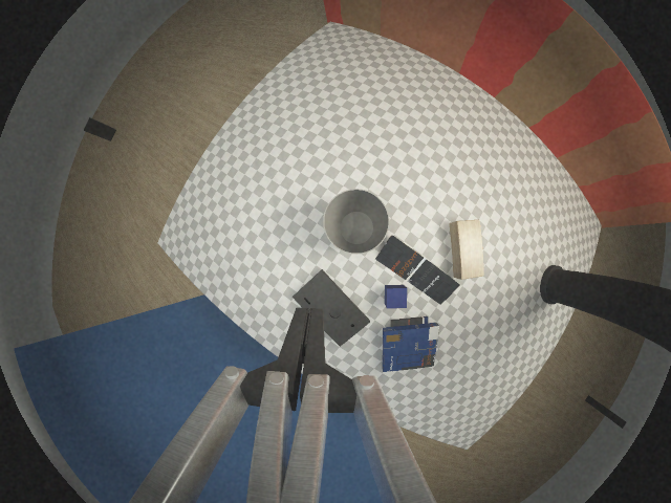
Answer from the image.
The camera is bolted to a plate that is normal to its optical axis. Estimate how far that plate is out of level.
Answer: 6°
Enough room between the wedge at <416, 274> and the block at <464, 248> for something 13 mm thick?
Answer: no
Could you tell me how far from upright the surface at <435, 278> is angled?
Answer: 64°
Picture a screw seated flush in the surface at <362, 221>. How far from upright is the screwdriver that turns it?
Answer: 0°
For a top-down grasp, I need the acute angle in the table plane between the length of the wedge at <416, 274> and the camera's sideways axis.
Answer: 34°
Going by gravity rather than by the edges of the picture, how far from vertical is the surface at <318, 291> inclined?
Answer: 90°
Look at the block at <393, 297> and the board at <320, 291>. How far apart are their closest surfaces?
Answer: 39 mm
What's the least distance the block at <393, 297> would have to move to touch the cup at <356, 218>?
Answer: 72 mm
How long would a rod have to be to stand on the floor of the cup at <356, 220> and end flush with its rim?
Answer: 93 mm
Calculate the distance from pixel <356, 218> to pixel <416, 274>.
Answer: 141 mm
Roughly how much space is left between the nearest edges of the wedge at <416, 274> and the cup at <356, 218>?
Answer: 22 mm
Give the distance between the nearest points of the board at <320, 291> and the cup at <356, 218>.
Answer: 59 mm
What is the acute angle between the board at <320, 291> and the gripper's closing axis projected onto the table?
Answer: 46°
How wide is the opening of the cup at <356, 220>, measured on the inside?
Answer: 84 mm
